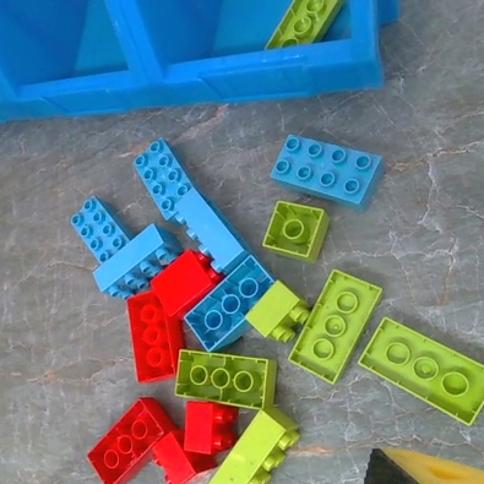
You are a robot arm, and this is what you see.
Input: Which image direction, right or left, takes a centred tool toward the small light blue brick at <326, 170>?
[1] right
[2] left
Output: 1
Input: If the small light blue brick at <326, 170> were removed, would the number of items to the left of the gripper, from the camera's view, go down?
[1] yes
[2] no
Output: 2
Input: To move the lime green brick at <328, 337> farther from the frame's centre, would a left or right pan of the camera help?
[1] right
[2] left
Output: 2
